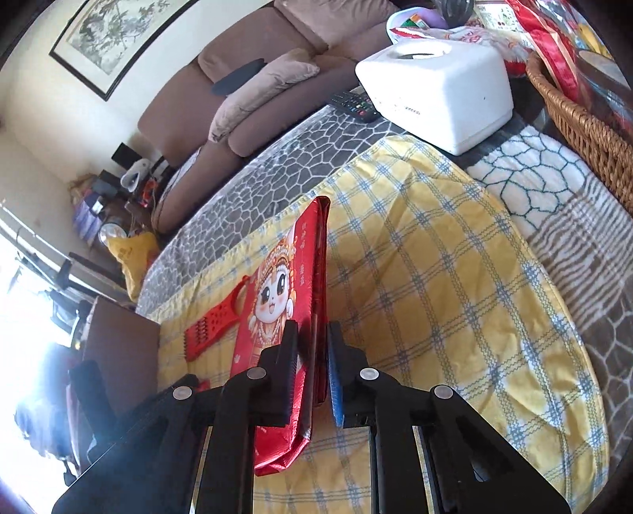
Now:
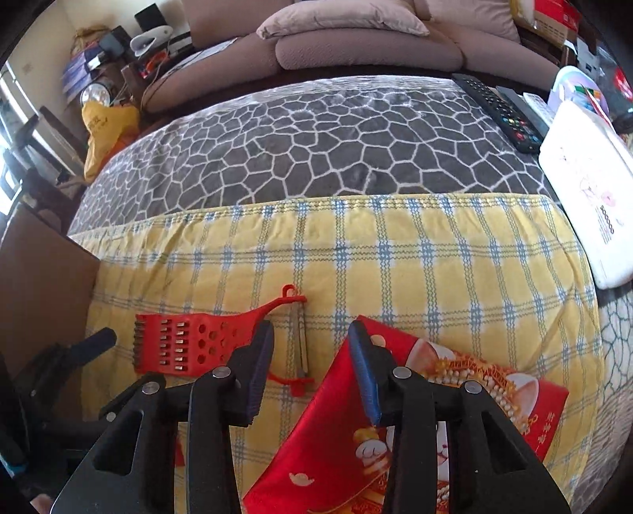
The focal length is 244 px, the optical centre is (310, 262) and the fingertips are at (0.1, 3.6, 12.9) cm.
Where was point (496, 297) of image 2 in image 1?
[343, 221]
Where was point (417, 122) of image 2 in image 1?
[301, 156]
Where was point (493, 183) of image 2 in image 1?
[345, 160]
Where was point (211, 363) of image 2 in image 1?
[217, 327]
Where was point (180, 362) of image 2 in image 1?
[205, 337]
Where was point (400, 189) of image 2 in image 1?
[290, 202]
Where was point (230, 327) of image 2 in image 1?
[222, 307]
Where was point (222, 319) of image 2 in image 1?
[219, 305]
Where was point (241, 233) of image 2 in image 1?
[224, 267]
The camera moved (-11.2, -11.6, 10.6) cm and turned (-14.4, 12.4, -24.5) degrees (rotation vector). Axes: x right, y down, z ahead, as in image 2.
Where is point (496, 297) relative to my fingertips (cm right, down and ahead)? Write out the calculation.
Same point in image 1: (343, 221)
Lens distortion: too large to triangulate
Depth by eye ≈ 12.7 cm
Right of the camera ≈ 12.4 cm
Down from the camera ≈ 2.3 cm
Offset = (right, down, depth) − fingertips = (12.4, 2.3, 12.7) − (0.1, 3.6, 12.9) = (12.3, -1.3, -0.2) cm
Between the fingers? no
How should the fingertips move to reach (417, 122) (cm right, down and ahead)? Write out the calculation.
Same point in image 1: (301, 156)
Lens distortion: too large to triangulate
Depth by eye ≈ 21.6 cm
Right of the camera ≈ 11.6 cm
Down from the camera ≈ -15.2 cm
Offset = (right, down, depth) − fingertips = (11.6, -15.2, 21.6) − (0.1, 3.6, 12.9) = (11.5, -18.8, 8.7) cm
Between the fingers? no
